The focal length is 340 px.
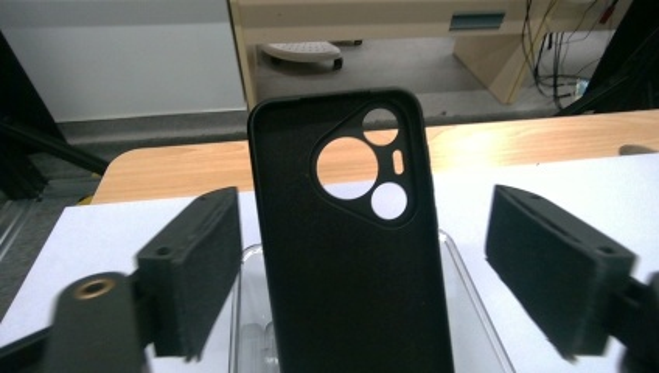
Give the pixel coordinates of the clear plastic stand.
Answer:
(473, 311)

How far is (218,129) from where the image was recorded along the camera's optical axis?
1380mm

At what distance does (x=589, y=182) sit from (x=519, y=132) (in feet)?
0.336

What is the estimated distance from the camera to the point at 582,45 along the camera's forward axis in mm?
1428

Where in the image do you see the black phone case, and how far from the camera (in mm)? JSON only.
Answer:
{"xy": [350, 250], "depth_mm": 154}

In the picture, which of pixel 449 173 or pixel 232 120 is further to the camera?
pixel 232 120

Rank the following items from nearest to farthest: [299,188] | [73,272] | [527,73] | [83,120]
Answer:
1. [299,188]
2. [73,272]
3. [83,120]
4. [527,73]

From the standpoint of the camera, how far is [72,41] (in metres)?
1.084

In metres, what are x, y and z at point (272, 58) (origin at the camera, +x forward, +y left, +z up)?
(1.851, 0.310, 0.701)

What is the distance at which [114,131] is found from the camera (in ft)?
4.335

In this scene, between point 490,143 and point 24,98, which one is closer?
point 490,143

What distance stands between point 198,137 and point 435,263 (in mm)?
1339

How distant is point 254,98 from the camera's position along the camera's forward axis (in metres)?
1.367

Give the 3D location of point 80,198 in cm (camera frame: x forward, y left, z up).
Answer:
(111.5, 83.2, -4.3)

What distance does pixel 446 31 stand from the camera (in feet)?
4.252

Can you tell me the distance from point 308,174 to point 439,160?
22.5 centimetres

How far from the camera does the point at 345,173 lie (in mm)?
302

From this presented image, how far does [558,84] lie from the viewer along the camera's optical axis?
154.5cm
